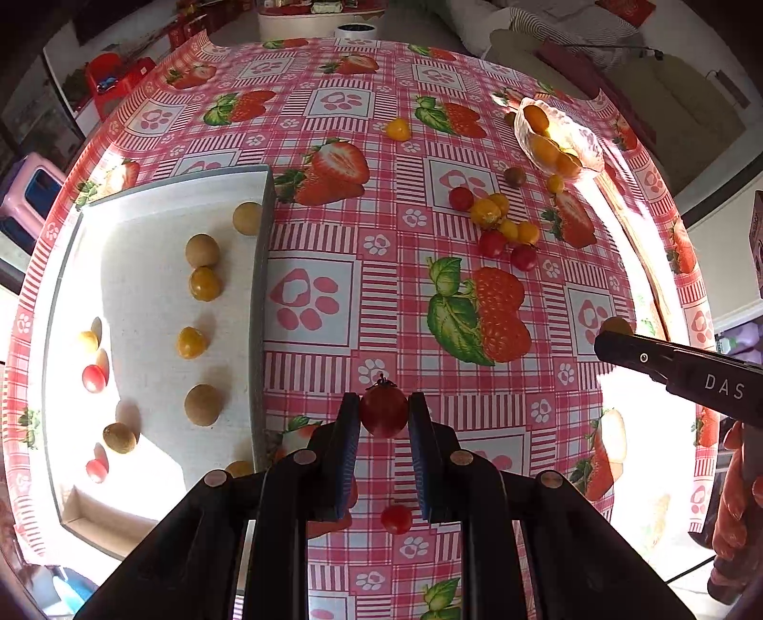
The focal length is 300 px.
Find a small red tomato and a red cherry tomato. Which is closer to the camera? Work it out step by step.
Small red tomato: pixel (396, 519), depth ≈ 15.0 cm
Red cherry tomato: pixel (384, 411), depth ≈ 11.3 cm
Comparison: 11.3 < 15.0
Closer to the camera: red cherry tomato
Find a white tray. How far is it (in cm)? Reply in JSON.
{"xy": [143, 210], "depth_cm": 18.4}
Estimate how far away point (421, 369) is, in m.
0.192
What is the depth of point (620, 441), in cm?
19.6
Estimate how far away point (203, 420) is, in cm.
14.4
